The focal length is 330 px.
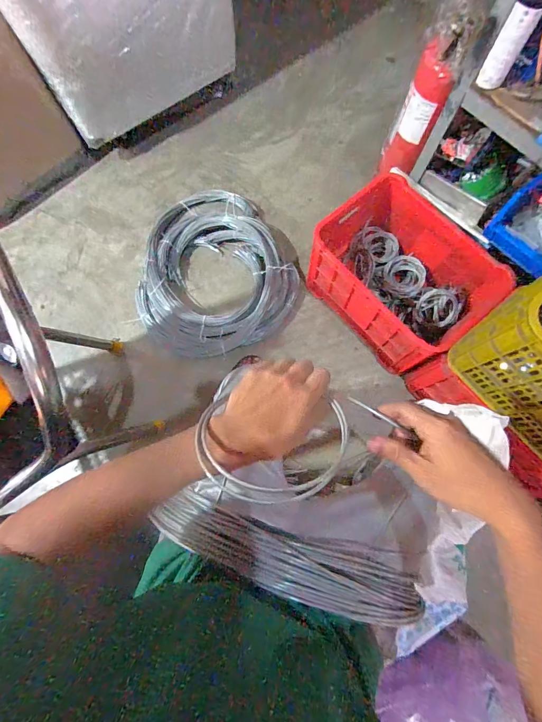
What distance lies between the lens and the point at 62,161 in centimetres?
138.3

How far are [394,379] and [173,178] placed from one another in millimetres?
1306

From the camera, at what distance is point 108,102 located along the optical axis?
1266 millimetres

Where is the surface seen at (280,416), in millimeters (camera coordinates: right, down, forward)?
(10, 56, 335)

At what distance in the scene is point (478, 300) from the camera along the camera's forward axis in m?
1.103

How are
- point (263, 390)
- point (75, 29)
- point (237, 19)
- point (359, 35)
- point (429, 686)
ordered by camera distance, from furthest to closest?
point (359, 35), point (237, 19), point (75, 29), point (429, 686), point (263, 390)

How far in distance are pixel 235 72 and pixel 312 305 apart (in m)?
1.146

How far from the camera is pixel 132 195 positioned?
143.3 cm

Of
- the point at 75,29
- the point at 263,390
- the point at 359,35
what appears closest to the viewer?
the point at 263,390

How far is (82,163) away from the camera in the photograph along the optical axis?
4.666ft

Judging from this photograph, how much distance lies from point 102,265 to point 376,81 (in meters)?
1.632

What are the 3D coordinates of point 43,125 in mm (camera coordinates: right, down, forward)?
(-864, -892, 1261)

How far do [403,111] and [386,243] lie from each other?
1.338 feet

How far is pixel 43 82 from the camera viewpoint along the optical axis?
3.747 feet

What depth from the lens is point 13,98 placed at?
1146 mm

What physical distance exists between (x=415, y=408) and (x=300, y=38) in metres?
1.967

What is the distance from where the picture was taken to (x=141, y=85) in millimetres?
1301

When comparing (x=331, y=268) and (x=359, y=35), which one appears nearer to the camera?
(x=331, y=268)

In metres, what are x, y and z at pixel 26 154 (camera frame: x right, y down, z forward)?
(-0.960, -0.810, 1.307)

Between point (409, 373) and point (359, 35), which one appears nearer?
point (409, 373)

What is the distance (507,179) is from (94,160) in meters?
1.558

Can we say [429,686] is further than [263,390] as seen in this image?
Yes

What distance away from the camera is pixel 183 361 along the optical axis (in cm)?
123.8
